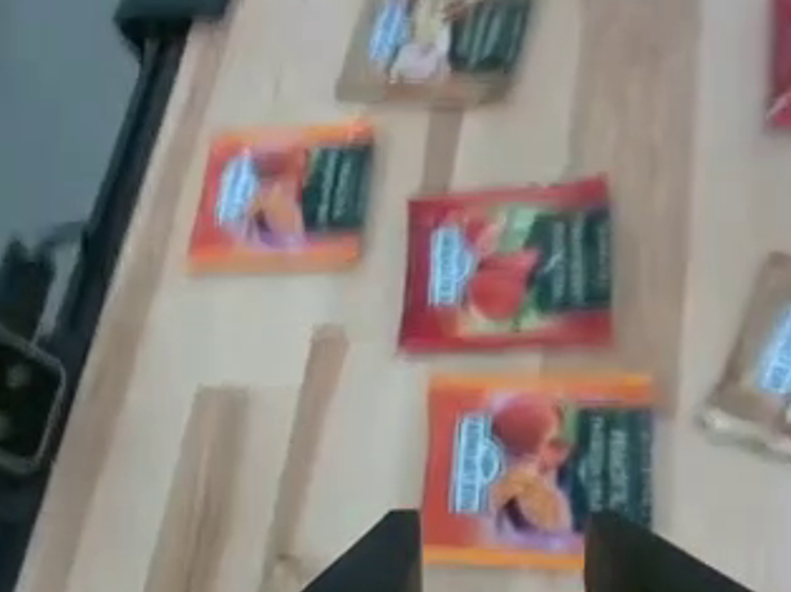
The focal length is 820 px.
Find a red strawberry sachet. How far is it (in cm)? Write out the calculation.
Location: (510, 245)
Edges: (408, 269), (612, 260)
Size in the image = √((612 - 408)² + (269 - 260)²) = 204 px
Actual size ≈ 7.5 cm
Distance = focal length × actual size / size in the image = 820 × 7.5 / 204 = 30.1 cm
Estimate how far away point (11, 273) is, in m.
0.313
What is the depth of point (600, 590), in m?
0.097
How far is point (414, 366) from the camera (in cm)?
29.7
